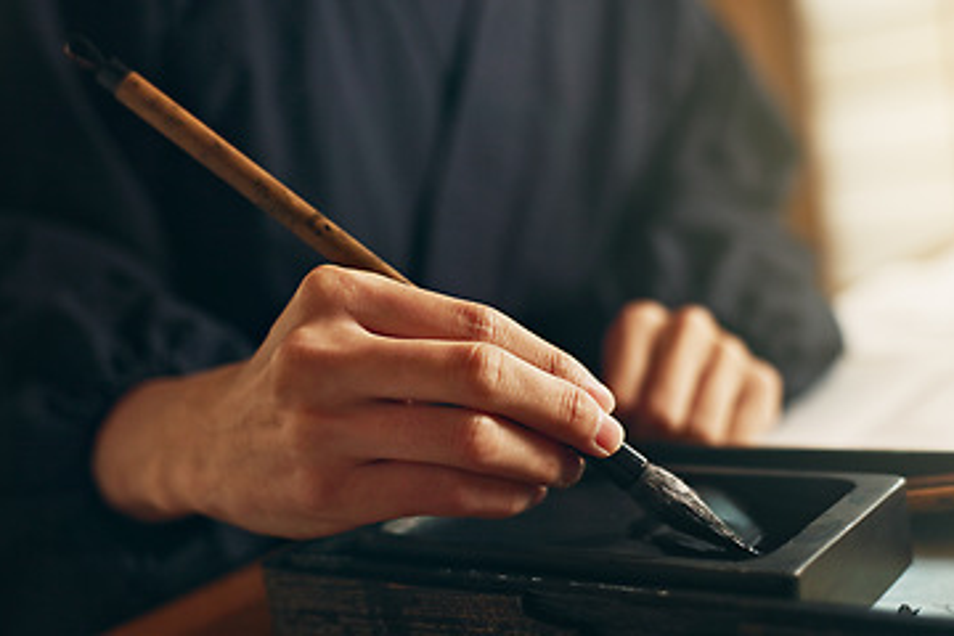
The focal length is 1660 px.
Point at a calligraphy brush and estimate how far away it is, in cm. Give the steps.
Pixel: (356, 255)
Edges: (70, 43), (753, 552)
Size in the image = √((753 − 70)² + (552 − 43)²) = 852 px
True size ≈ 25.0 cm
Distance from the camera = focal length × true size / size in the image = 1660 × 25.0 / 852 = 48.7 cm
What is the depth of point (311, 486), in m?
0.500
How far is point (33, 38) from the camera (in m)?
0.680
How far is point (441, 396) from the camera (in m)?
0.469
